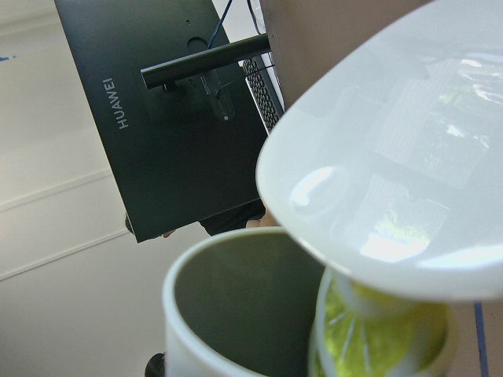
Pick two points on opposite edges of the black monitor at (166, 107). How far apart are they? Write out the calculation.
Physical span ≈ 31.2 cm
Edges: (98, 130), (246, 82)
Span in the image = √((246 - 98)² + (130 - 82)²) = 156 px
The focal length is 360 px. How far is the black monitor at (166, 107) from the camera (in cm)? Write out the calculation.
Depth = focal length · physical span / span in the image = 360 · 31.2 / 156 = 72.0 cm
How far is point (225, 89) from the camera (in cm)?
75.6
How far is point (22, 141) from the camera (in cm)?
224.9
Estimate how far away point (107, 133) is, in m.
0.694
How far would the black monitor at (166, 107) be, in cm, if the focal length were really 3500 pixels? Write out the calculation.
Depth = focal length · physical span / span in the image = 3500 · 31.2 / 156 = 700.0 cm
